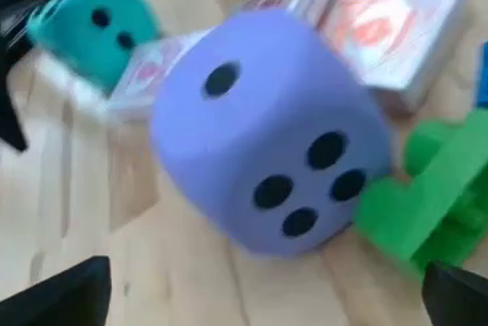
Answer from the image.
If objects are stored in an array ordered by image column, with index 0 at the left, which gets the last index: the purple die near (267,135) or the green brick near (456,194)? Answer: the green brick
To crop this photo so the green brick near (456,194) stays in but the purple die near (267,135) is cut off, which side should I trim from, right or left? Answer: left
